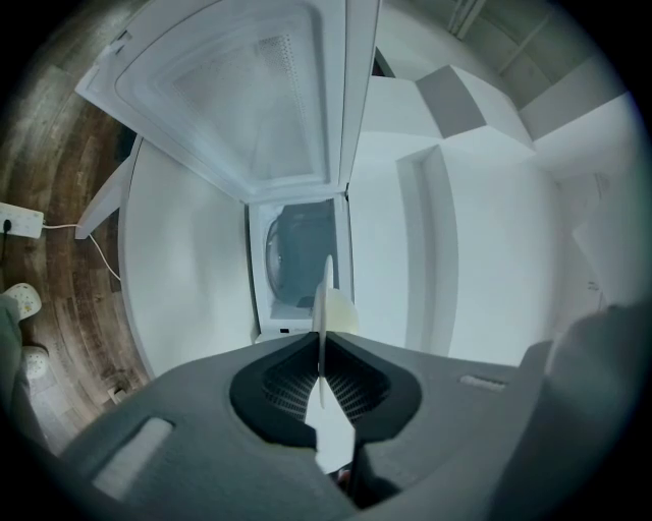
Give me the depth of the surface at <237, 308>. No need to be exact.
31 centimeters
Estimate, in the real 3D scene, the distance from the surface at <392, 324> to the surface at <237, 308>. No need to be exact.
69 centimeters
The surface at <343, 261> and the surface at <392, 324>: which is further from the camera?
The surface at <392, 324>
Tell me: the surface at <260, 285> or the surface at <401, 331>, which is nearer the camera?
The surface at <260, 285>
